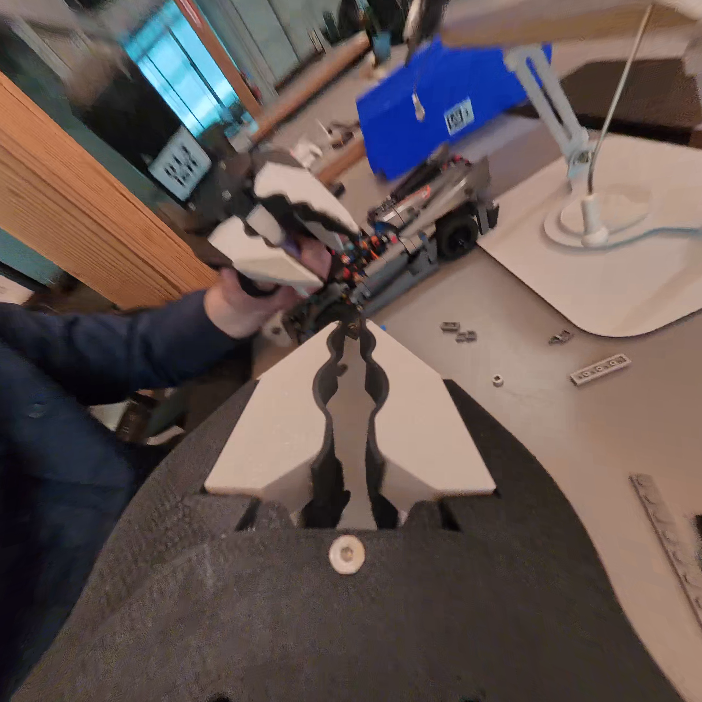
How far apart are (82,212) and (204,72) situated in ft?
19.438

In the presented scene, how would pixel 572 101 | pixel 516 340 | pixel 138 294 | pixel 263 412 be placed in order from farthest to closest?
pixel 138 294 → pixel 572 101 → pixel 516 340 → pixel 263 412

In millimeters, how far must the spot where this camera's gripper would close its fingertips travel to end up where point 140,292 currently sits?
768

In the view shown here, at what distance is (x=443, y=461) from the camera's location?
0.070m

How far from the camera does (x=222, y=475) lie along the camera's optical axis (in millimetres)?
66

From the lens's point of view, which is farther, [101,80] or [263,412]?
[101,80]

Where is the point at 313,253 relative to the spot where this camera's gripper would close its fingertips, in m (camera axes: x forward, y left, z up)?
(0.095, 0.032, 0.067)

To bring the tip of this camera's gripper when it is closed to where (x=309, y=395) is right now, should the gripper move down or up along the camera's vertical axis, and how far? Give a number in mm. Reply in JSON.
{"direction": "down", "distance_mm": 28}

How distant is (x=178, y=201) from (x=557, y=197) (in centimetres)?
35.1

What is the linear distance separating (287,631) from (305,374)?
0.064m

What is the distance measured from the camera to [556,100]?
0.252m

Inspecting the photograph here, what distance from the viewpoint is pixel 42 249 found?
618 mm

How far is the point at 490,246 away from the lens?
1.002 feet

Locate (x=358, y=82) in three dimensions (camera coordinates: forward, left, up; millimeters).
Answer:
(1166, -28, 1062)

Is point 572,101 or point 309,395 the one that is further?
point 572,101

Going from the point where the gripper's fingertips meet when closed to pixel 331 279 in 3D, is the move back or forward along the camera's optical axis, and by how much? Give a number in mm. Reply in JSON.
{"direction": "forward", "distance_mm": 185}

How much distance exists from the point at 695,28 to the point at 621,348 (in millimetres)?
157

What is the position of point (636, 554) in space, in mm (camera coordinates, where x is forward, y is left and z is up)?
(142, -137, -98)

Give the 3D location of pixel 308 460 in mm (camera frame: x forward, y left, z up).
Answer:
(69, 10, -26)

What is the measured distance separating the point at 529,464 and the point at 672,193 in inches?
12.07

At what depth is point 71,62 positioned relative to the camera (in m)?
3.207

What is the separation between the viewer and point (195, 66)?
14.851 ft

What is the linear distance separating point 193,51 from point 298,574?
6.698 metres

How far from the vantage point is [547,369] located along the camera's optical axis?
21.2cm

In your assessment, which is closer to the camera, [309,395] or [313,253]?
[309,395]

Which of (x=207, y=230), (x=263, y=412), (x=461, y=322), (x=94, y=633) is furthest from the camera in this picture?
(x=461, y=322)

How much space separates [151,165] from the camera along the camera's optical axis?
0.656 ft
